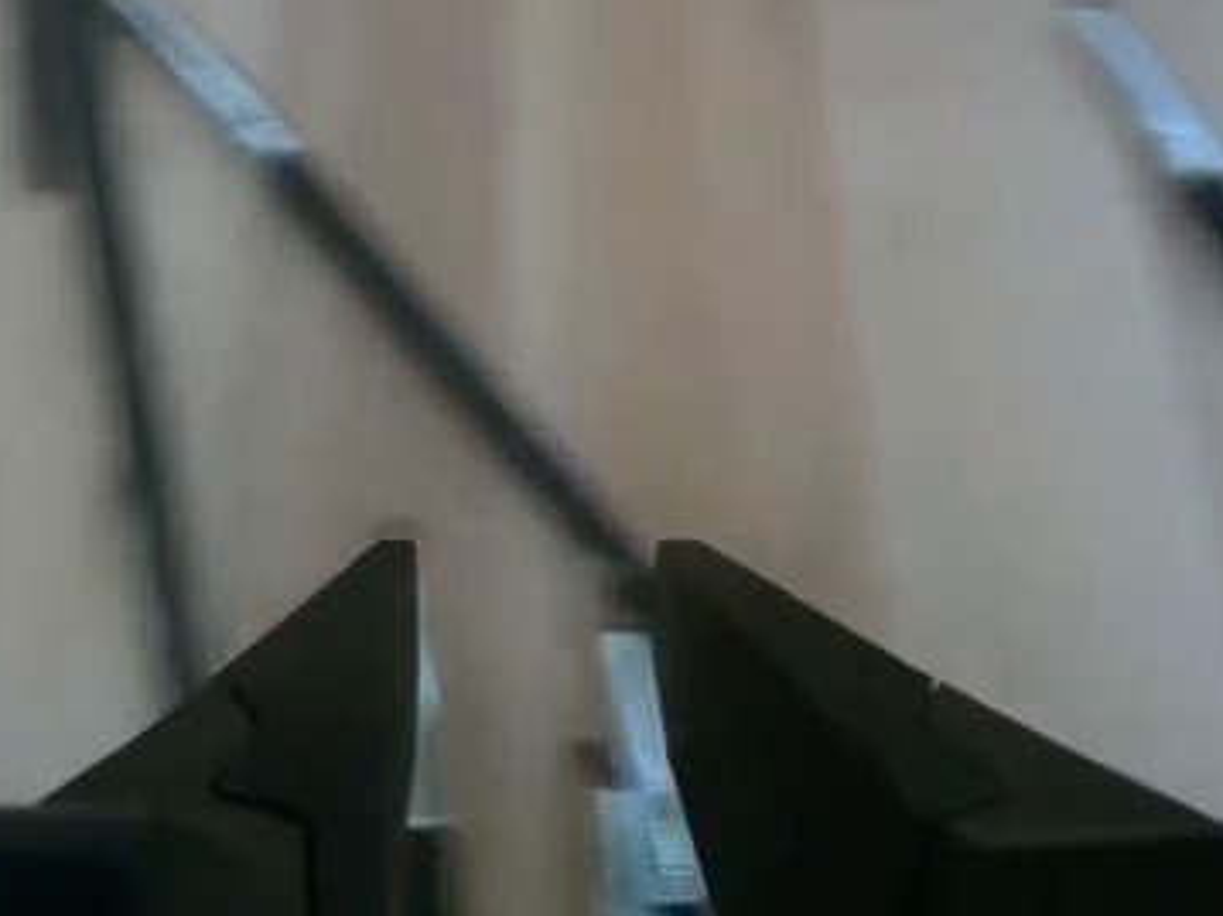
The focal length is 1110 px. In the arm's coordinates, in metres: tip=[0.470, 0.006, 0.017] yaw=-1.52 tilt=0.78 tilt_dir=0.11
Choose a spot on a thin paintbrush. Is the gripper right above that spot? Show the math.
Thin paintbrush: at (418, 336)
Where the gripper would land: (551, 646)
Error right in the image ≈ -0.016 m
Error up in the image ≈ 0.040 m
Image right, in the arm's axes = (cos(yaw), sin(yaw)) = (cos(-1.52), sin(-1.52)) = (0.051, -0.999)
Image up, in the arm's axes = (-sin(yaw), cos(yaw)) = (0.999, 0.051)
Move = error right · image right + error up · image up = -0.016 · (0.051, -0.999) + 0.040 · (0.999, 0.051) = (0.039, 0.018) m
New position = tip + move = (0.470, 0.006) + (0.039, 0.018) = (0.509, 0.024) m
Length of the move = √(0.039² + 0.018²) = 0.043 m
Lined up (within 0.02 m)? 0.043 ≥ 0.02, so no
